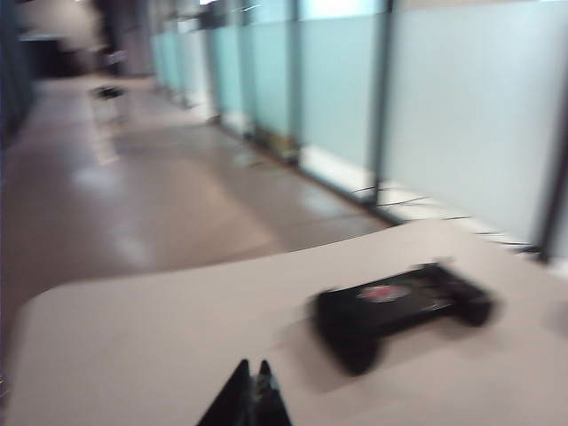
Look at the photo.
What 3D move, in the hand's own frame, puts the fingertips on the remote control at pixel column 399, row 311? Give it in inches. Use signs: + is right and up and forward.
5.3, -9.9, 11.7
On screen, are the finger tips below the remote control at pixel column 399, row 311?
yep
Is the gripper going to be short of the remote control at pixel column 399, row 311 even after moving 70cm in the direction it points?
nope
